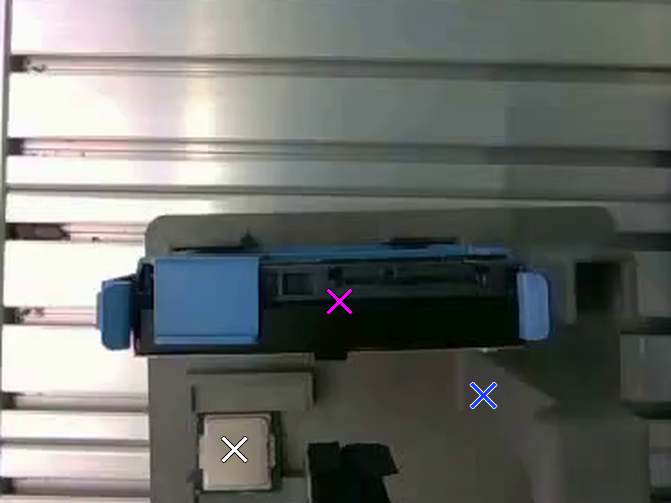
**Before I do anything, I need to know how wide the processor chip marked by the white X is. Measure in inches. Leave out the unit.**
1.3

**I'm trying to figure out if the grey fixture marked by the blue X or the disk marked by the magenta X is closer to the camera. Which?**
disk

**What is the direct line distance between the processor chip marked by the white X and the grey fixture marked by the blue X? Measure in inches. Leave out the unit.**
4.6

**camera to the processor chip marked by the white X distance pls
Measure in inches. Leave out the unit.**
12.5

